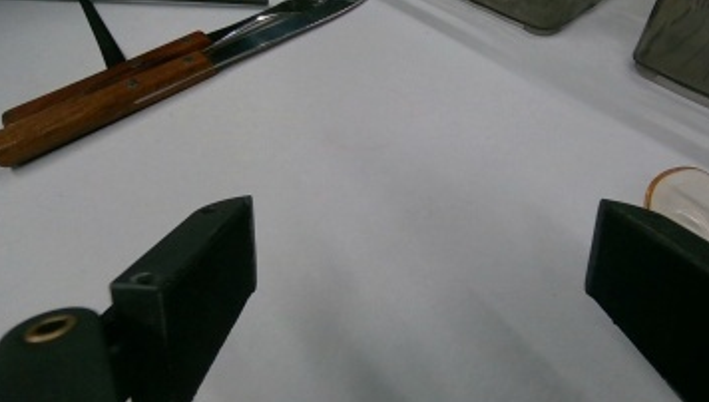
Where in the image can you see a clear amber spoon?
(698, 209)

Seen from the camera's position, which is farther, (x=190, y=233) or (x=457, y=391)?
(x=457, y=391)

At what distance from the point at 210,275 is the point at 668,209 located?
144 millimetres

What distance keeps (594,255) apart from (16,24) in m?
0.35

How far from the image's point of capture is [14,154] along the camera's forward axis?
0.19 meters

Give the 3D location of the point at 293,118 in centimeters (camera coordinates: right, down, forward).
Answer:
(-2.6, -3.6, 19.1)

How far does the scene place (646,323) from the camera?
77 millimetres

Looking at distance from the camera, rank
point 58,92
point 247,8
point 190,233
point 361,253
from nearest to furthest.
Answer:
point 190,233 < point 361,253 < point 58,92 < point 247,8

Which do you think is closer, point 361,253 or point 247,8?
point 361,253

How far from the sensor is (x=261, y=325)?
135 mm

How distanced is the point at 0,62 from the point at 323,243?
0.770 feet

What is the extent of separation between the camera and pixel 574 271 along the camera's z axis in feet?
0.43

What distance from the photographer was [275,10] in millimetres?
241

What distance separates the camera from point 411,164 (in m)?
0.17

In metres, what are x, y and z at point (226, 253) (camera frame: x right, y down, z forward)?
(-0.023, 0.010, 0.080)

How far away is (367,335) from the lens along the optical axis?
12.8 cm

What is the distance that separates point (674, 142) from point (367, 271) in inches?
4.93

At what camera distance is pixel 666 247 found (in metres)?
0.07
